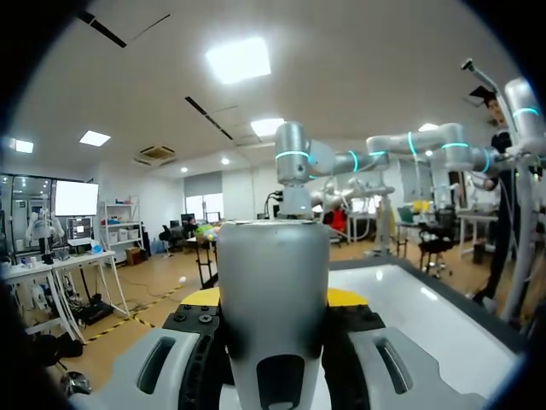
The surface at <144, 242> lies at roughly thirteen feet from the camera.
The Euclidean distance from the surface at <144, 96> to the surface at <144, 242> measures thirteen feet.
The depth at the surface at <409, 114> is eight feet.
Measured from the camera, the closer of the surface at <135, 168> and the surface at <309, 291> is the surface at <309, 291>.
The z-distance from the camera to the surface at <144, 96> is five feet.
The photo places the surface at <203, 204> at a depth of seventeen feet.
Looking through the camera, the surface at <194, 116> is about eight feet away.
